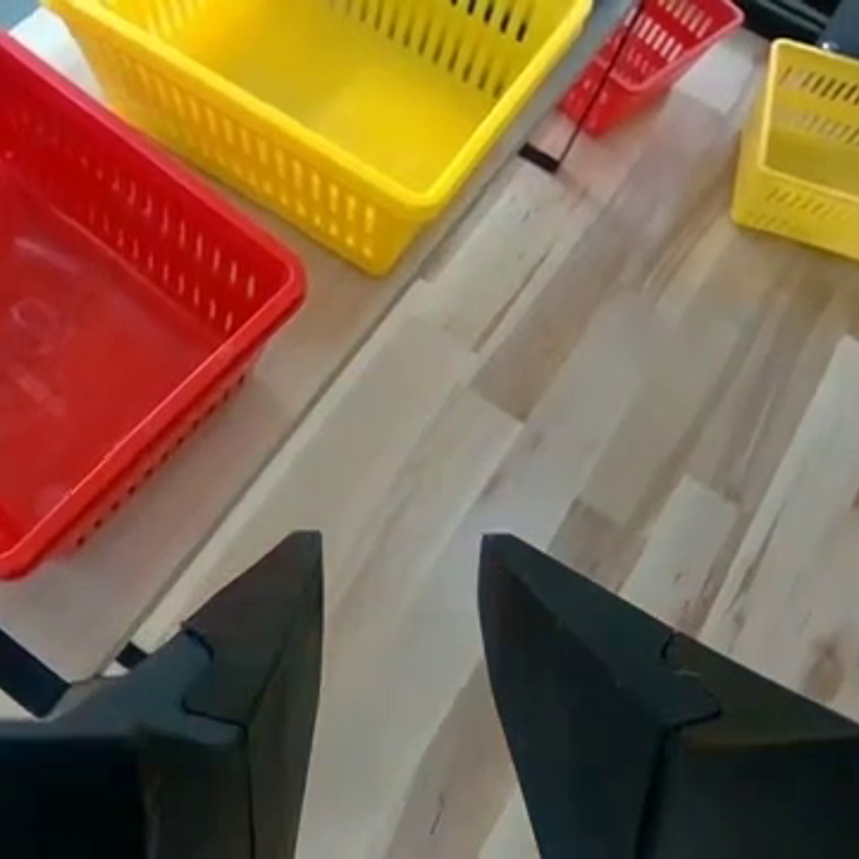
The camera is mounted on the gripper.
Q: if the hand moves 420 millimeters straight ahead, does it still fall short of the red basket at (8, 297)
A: no
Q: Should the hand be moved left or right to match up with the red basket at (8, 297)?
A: left
